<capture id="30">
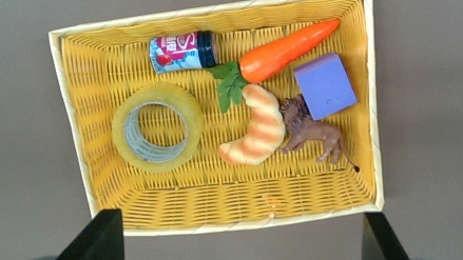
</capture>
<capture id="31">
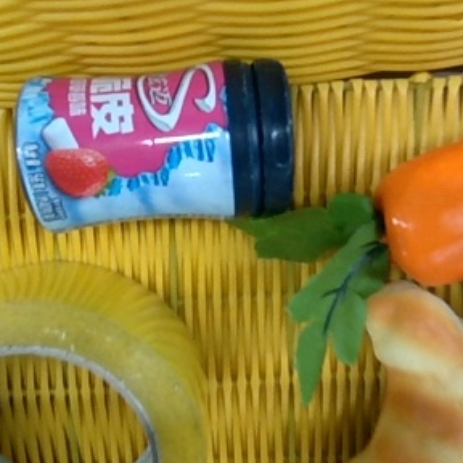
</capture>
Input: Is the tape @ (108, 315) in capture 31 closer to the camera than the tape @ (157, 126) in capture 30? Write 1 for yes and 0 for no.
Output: 1
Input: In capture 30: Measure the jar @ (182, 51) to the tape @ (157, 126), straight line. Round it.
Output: 13 centimetres
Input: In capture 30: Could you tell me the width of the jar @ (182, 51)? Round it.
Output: 4 centimetres
